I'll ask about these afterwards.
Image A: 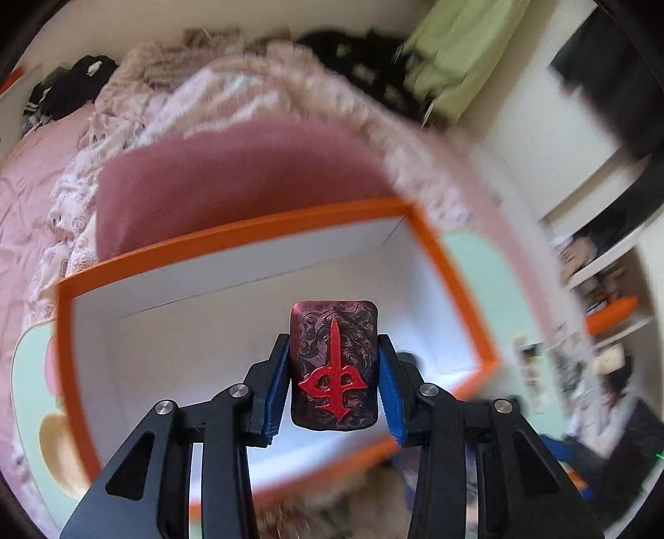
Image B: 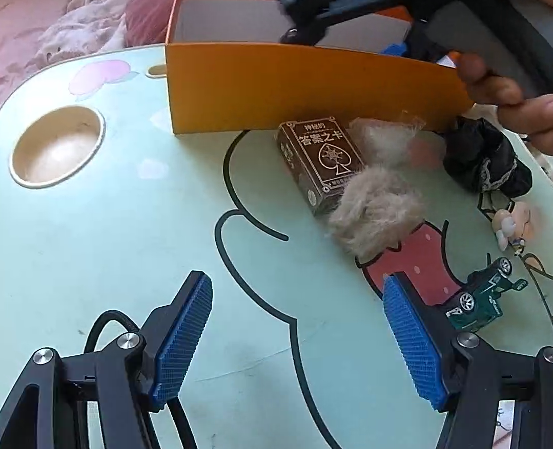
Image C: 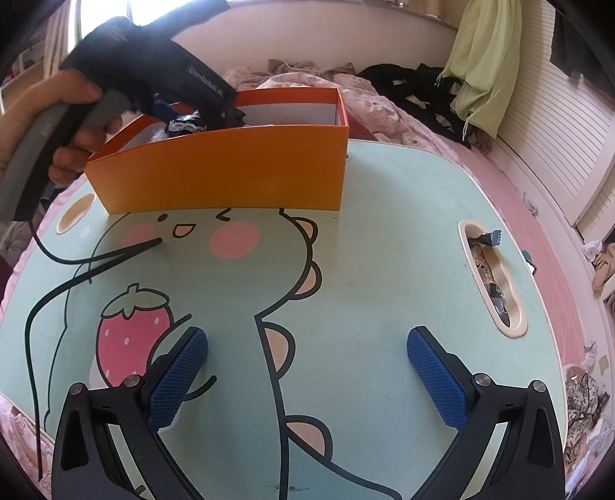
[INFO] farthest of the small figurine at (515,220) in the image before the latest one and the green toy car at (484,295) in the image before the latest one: the small figurine
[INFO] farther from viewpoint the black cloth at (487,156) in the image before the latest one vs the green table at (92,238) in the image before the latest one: the black cloth
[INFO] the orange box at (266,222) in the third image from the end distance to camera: 0.136 meters
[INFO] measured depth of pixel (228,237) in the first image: 0.130 meters
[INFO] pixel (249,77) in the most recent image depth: 0.872 meters
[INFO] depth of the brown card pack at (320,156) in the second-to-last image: 0.175 meters
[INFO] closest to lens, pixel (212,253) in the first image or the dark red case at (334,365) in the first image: the dark red case at (334,365) in the first image
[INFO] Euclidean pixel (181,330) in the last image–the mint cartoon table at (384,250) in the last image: 0.136 meters
